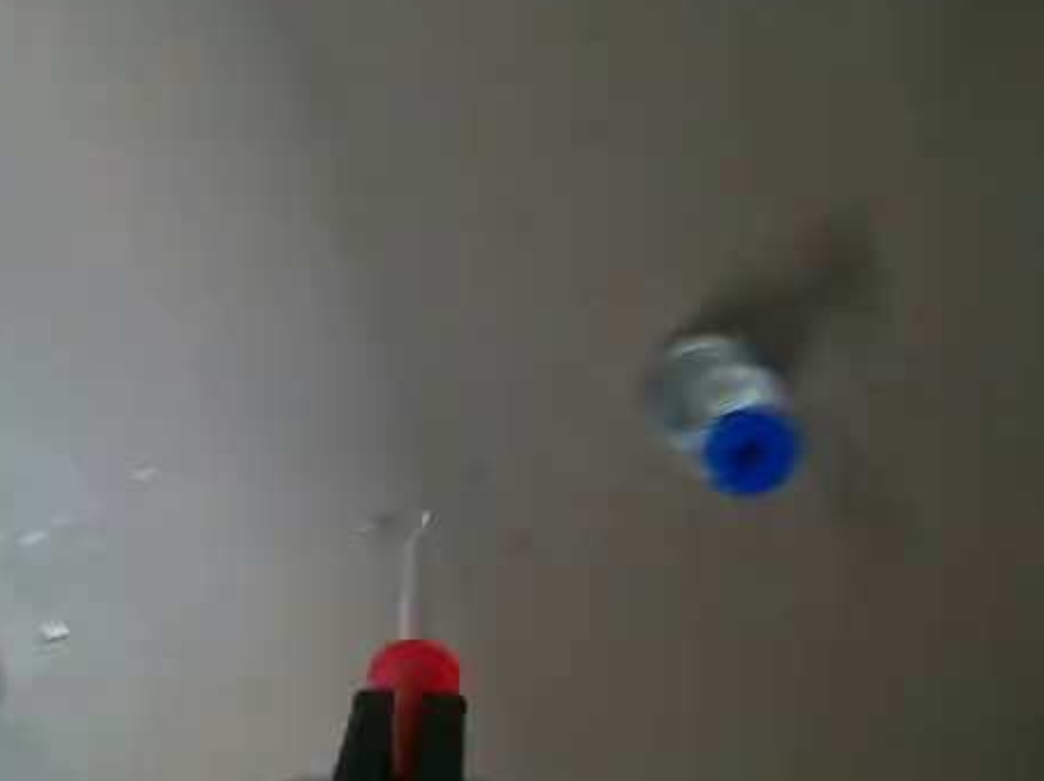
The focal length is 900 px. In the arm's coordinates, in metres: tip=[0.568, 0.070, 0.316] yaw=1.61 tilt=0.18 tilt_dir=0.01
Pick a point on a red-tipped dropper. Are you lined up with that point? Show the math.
Red-tipped dropper: pixel (411, 663)
Spot straight below the gripper: (450, 348)
Offset right in the image ≈ -0.001 m
Offset up in the image ≈ 0.008 m (measured parallel to the ground, though from here the point appears below the landing spot)
Image right, in the arm's axes = (cos(yaw), sin(yaw)) = (cos(1.61), sin(1.61)) = (-0.039, 0.999)
Image up, in the arm's axes = (-sin(yaw), cos(yaw)) = (-0.999, -0.039)
Move = offset right × image right + offset up × image up = -0.001 × (-0.039, 0.999) + 0.008 × (-0.999, -0.039) = (-0.008, -0.001) m
Target = tip + move = (0.568, 0.070) + (-0.008, -0.001) = (0.560, 0.069) m
Distance to move = √((-0.008)² + (-0.001)²) = 0.008 m
Lined up (within 0.02 m)? 0.008 < 0.02, so yes
